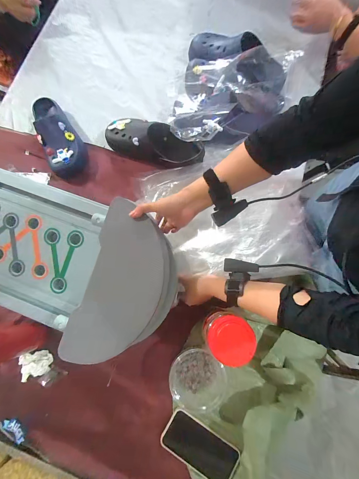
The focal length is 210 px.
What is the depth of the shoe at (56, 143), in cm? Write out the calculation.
Opposite edges: (34, 102), (79, 174)
Physical span across the line of sight ≈ 23.9 cm
Span in the image = √((79 − 34)² + (174 − 102)²) = 85 px
Distance from the camera = focal length × physical span ÷ span in the image = 210 × 23.9 ÷ 85 = 59.0 cm
